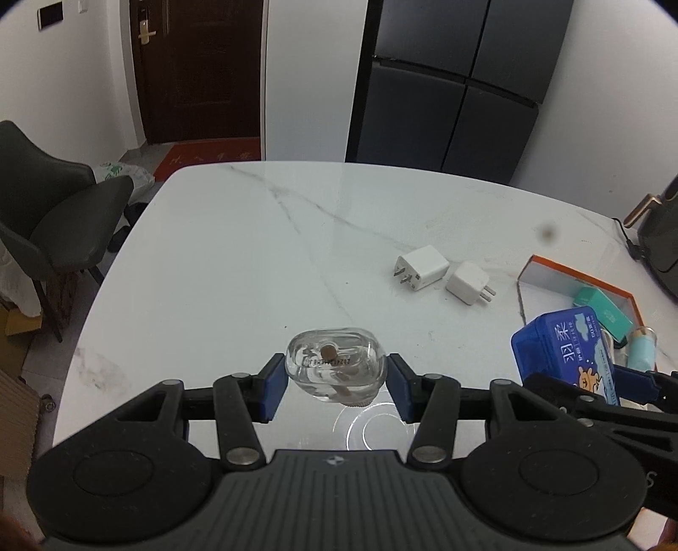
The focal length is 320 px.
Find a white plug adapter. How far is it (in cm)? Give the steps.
Position in the image: (422, 266)
Edges: (412, 251), (429, 284)
Span in pixels = sqrt((429 - 412)**2 + (284 - 251)**2) = 37 px
Physical span ~ 4.2 cm
Depth = focal length * physical span / span in pixels = 320 * 4.2 / 37 = 36.3 cm
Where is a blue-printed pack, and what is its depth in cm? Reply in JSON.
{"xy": [561, 345], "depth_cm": 13.7}
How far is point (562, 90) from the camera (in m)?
0.91
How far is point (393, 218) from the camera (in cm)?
43.8
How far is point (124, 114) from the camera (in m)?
1.51
